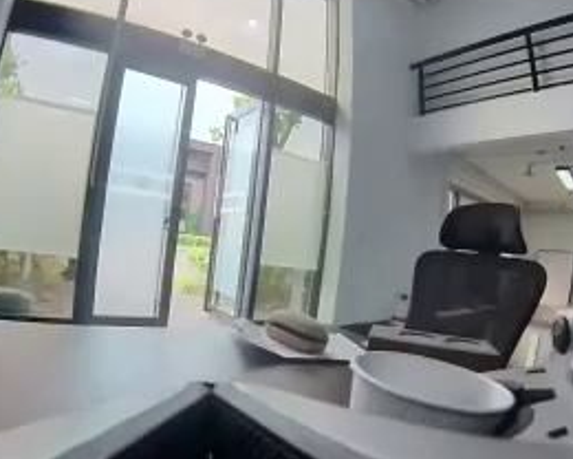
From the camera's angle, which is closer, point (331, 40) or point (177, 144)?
point (177, 144)

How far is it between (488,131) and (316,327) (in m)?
3.81

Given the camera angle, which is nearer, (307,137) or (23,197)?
(23,197)

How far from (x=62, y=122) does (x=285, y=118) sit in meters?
2.24

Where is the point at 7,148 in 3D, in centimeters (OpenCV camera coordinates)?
(-208.8, -62.1, 191.4)

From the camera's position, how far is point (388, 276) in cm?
411.2

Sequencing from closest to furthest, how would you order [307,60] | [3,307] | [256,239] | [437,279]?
[437,279] < [3,307] < [256,239] < [307,60]

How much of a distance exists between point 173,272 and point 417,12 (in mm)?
4888

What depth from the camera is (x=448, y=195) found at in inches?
194.95

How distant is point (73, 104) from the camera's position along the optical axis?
2.21m

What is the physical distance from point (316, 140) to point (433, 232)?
2194 mm

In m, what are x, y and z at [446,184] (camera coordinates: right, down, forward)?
(2.380, -0.644, 4.901)

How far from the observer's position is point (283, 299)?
11.737 feet

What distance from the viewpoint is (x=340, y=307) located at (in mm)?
3645

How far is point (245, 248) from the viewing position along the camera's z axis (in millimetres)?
3209

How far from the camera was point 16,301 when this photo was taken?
6.699ft

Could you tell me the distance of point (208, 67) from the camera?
2.87m

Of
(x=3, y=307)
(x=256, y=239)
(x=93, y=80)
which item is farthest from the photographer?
(x=256, y=239)

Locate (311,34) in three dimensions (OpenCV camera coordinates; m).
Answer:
(0.392, -2.343, 3.740)

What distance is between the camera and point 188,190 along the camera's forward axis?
118.33 inches

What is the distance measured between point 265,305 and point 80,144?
2.36m

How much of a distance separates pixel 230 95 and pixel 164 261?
1.85 meters
